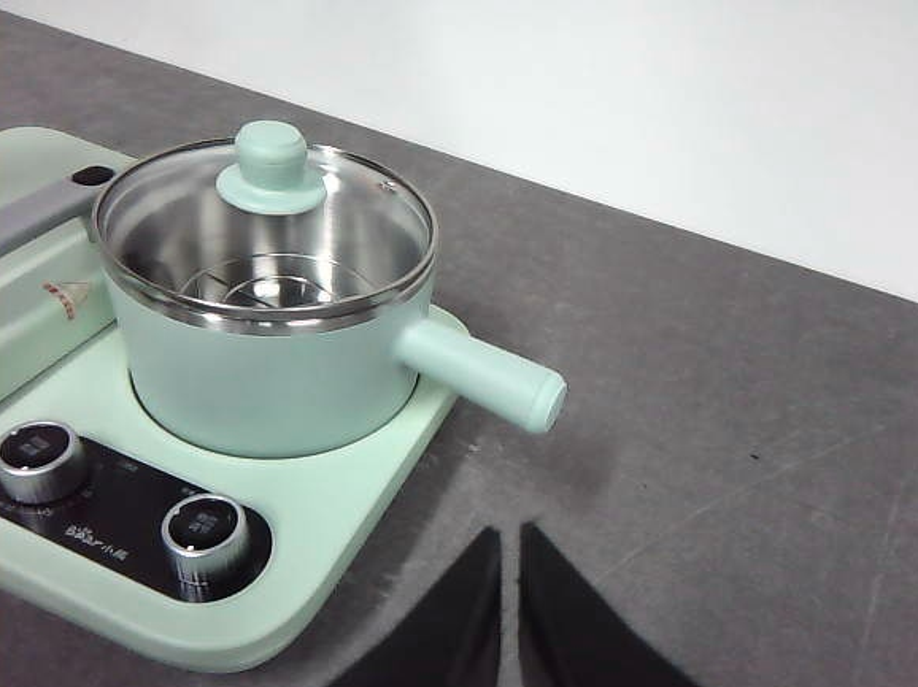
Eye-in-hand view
Is the steel pot near (x=269, y=262) located left of the jaws in this frame?
A. No
B. Yes
Answer: B
If we drive the gripper forward 0.2 m, do the fingertips go past the point where they'd be even with the lid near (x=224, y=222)?
A. No
B. Yes
Answer: A
Work out the camera-relative left/right, up/down and forward/back move that takes the silver handle near (x=26, y=218) to the spot where the steel pot near (x=269, y=262) is.
A. left 0.10 m / down 0.01 m / forward 0.06 m
B. right 0.10 m / down 0.01 m / forward 0.06 m
Answer: B
left or right: which way must the lid shift to be centred horizontally in the frame?
A. left
B. right
Answer: B
